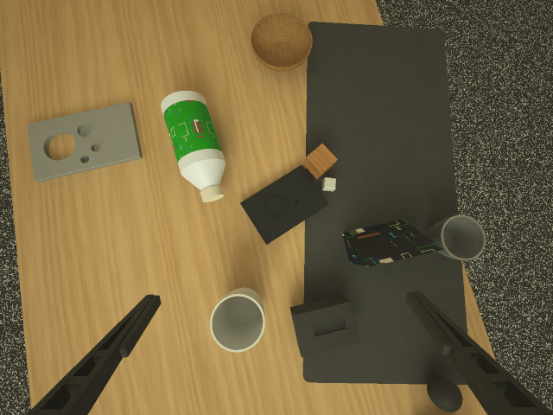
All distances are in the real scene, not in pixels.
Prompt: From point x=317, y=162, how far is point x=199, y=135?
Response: approx. 16.8 centimetres

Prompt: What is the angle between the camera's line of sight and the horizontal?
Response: approx. 81 deg

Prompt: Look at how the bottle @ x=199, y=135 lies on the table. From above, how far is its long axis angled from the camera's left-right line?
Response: approx. 71 deg

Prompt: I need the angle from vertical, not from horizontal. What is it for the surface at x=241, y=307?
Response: approx. 90 deg

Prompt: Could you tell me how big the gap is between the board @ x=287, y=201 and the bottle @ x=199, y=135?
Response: approx. 2.8 centimetres

